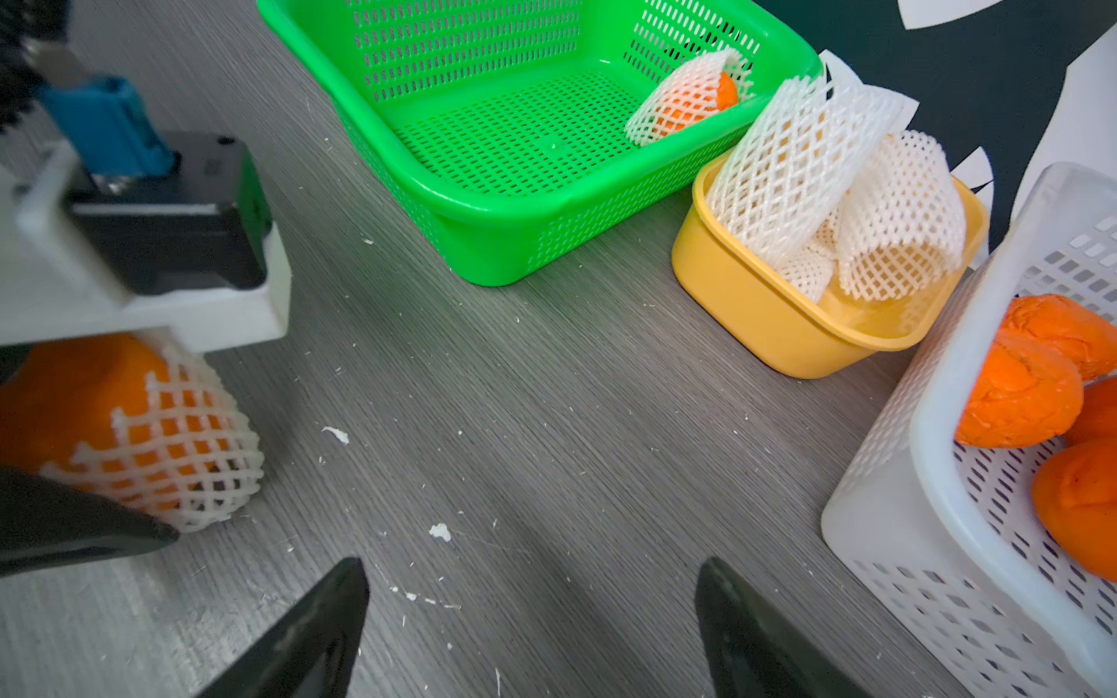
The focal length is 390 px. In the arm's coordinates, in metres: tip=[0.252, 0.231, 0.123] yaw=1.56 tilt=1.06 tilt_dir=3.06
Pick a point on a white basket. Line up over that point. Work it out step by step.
White basket: at (932, 495)
Spot straight below the gripper: (508, 604)
Gap right in the picture: about 0.136 m
Gap up in the picture: about 0.026 m
Picture right, in the arm's axes = (cos(yaw), sin(yaw)) = (cos(1.56), sin(1.56)) = (0.011, 1.000)
Picture up, in the arm's axes = (-sin(yaw), cos(yaw)) = (-1.000, 0.011)
Move = gap right * picture right + gap up * picture up = 0.136 * (0.011, 1.000) + 0.026 * (-1.000, 0.011) = (-0.025, 0.136) m
Goal = tip + move = (0.252, 0.231) + (-0.025, 0.136) = (0.227, 0.367) m
Distance to move = sqrt((-0.025)^2 + 0.136^2) = 0.138 m
Lined up to begin with (within 0.02 m)? 0.138 >= 0.02, so no
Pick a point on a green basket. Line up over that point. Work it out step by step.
Green basket: at (486, 95)
Spot straight below the gripper: (508, 604)
Gap right in the picture: about -0.043 m
Gap up in the picture: about 0.395 m
Picture right, in the arm's axes = (cos(yaw), sin(yaw)) = (cos(1.56), sin(1.56)) = (0.011, 1.000)
Picture up, in the arm's axes = (-sin(yaw), cos(yaw)) = (-1.000, 0.011)
Move = gap right * picture right + gap up * picture up = -0.043 * (0.011, 1.000) + 0.395 * (-1.000, 0.011) = (-0.395, -0.039) m
Goal = tip + move = (0.252, 0.231) + (-0.395, -0.039) = (-0.143, 0.192) m
Distance to move = sqrt((-0.395)^2 + (-0.039)^2) = 0.397 m
Lined up to begin with (within 0.02 m)? 0.397 >= 0.02, so no
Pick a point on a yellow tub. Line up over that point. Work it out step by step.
Yellow tub: at (808, 340)
Spot straight below the gripper: (508, 604)
Gap right in the picture: about 0.173 m
Gap up in the picture: about 0.128 m
Picture right, in the arm's axes = (cos(yaw), sin(yaw)) = (cos(1.56), sin(1.56)) = (0.011, 1.000)
Picture up, in the arm's axes = (-sin(yaw), cos(yaw)) = (-1.000, 0.011)
Move = gap right * picture right + gap up * picture up = 0.173 * (0.011, 1.000) + 0.128 * (-1.000, 0.011) = (-0.126, 0.174) m
Goal = tip + move = (0.252, 0.231) + (-0.126, 0.174) = (0.126, 0.405) m
Distance to move = sqrt((-0.126)^2 + 0.174^2) = 0.215 m
Lined up to begin with (within 0.02 m)? 0.215 >= 0.02, so no
